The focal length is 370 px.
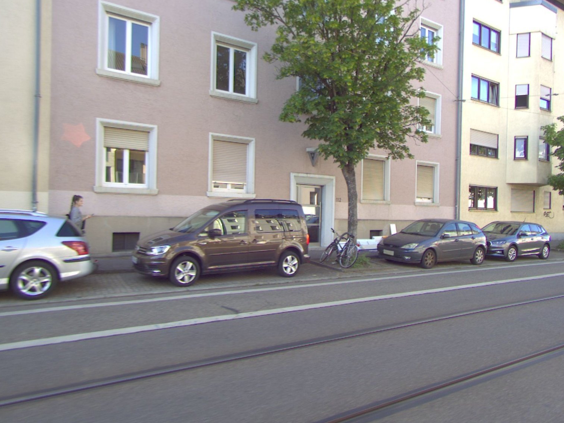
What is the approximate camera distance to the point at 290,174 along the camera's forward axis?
44.0ft

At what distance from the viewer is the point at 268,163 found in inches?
513

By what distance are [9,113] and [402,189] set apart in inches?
568

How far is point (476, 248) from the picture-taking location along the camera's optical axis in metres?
13.0

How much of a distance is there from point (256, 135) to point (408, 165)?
25.6ft

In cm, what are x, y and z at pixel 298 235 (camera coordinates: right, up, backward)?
(41, -59, -934)

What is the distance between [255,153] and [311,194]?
400 cm

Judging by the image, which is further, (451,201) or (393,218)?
(451,201)

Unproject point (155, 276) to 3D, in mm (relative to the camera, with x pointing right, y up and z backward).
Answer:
(-2883, -1408, -8293)

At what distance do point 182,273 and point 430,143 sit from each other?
46.3 ft

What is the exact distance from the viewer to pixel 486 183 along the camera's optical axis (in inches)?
790

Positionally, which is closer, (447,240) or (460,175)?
(447,240)

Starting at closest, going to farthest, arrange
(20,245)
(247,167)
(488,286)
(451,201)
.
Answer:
(20,245), (488,286), (247,167), (451,201)

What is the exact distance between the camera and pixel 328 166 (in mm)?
14413

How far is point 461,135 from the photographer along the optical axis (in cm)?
1884

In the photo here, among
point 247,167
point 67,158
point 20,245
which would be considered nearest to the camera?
point 20,245

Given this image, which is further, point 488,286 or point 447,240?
point 447,240

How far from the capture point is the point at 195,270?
309 inches

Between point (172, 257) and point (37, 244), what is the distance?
7.93ft

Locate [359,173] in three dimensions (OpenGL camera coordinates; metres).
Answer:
(3.23, 1.52, -15.44)

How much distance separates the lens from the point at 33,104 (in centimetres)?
914

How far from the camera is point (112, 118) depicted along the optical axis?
10306 millimetres

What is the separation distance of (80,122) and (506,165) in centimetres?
2092
